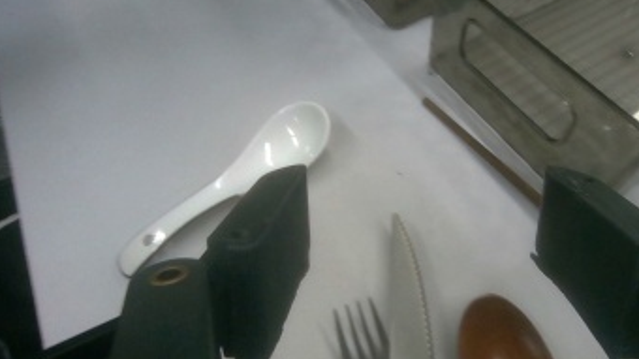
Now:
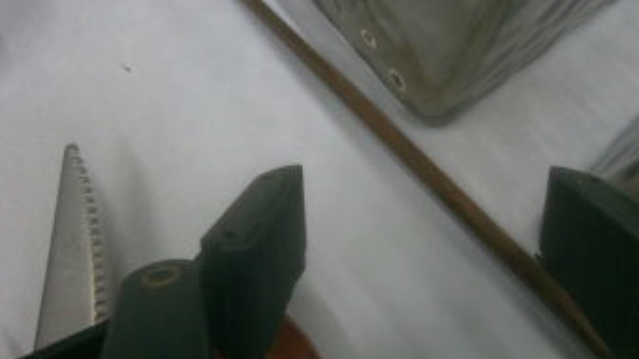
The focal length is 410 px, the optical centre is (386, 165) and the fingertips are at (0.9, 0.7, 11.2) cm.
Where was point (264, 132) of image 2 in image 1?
[483, 214]
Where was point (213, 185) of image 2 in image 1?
[458, 243]
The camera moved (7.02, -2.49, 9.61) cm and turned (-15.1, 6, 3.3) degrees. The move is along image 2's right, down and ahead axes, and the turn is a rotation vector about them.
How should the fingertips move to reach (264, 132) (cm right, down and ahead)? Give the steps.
Match in image 1: (483, 214)
Lens distortion: small
Without the rotation = (483, 214) rotated by (15.1, -6, -3.3) degrees = (438, 101)
Shift in x = 438 - 264 = 174 px
Pixels from centre = 438 - 386 = 52 px
Depth = (focal length · move right - pixels from centre · move ahead) / shift = (410 · 7.02 - 52 · 9.61) / 174 = (2878.2 - 499.72) / 174 = 2378.48 / 174 = 13.7 cm
Right of the camera = (x - centre x) · depth / focal length = (264 - 386) · 13.7 / 410 = -4.1 cm
Down from the camera = (y - centre y) · depth / focal length = (132 - 165) · 13.7 / 410 = -1.1 cm
From the fingertips = (right, down, depth) - fingertips = (-4.1, -1.1, 13.7) - (0.9, 0.7, 11.2) = (-5.0, -1.8, 2.5) cm
Between the fingers? no
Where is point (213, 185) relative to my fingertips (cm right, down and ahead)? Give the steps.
Match in image 1: (458, 243)
Lens distortion: small
Without the rotation = (458, 243) rotated by (15.1, -6, -3.3) degrees = (415, 131)
Shift in x = 415 - 213 = 202 px
Pixels from centre = 415 - 386 = 29 px
Depth = (focal length · move right - pixels from centre · move ahead) / shift = (410 · 7.02 - 29 · 9.61) / 202 = (2878.2 - 278.69) / 202 = 2599.51 / 202 = 12.9 cm
Right of the camera = (x - centre x) · depth / focal length = (213 - 386) · 12.9 / 410 = -5.4 cm
Down from the camera = (y - centre y) · depth / focal length = (185 - 165) · 12.9 / 410 = 0.6 cm
From the fingertips = (right, down, depth) - fingertips = (-5.4, 0.6, 12.9) - (0.9, 0.7, 11.2) = (-6.3, -0.1, 1.7) cm
Between the fingers? no
